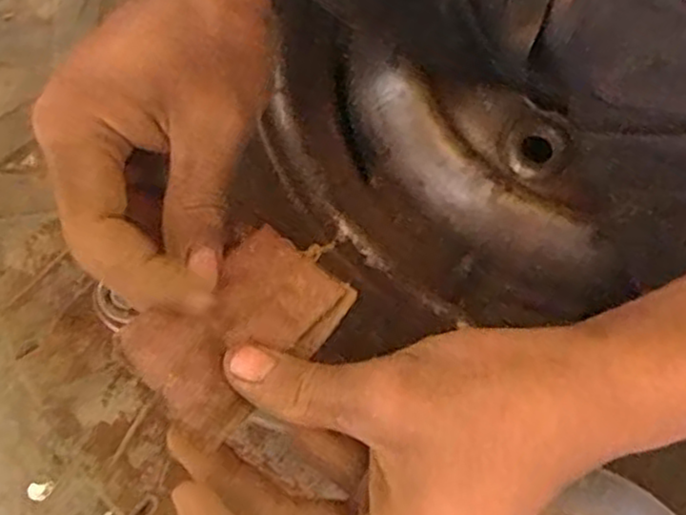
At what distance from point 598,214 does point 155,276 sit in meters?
0.248

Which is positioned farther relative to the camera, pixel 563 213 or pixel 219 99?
pixel 563 213

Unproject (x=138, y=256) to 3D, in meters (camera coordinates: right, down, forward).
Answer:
(-0.068, 0.000, 0.248)

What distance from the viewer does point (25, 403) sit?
541mm

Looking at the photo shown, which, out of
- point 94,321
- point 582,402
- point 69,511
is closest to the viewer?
point 582,402

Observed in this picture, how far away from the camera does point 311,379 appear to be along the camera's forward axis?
24.8 cm

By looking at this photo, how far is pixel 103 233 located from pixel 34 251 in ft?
0.544

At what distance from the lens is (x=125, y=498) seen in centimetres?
34.9

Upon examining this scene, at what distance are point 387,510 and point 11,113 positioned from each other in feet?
0.985

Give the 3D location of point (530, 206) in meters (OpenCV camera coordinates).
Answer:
(0.107, -0.029, 0.425)

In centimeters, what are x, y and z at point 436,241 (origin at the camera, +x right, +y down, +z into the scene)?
(5.7, -1.0, 45.4)

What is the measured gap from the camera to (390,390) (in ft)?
0.749

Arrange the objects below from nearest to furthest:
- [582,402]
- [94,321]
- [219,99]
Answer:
[582,402] → [219,99] → [94,321]

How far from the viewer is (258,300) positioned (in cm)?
27.8

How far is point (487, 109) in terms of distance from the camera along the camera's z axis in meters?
0.461

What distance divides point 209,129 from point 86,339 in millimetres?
161

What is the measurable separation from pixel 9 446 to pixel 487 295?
1.160 feet

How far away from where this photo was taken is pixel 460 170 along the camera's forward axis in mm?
433

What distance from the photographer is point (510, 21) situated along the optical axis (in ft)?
1.182

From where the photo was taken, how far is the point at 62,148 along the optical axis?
24.9cm

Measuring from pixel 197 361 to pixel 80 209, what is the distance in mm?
65

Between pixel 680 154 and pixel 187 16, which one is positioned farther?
pixel 680 154
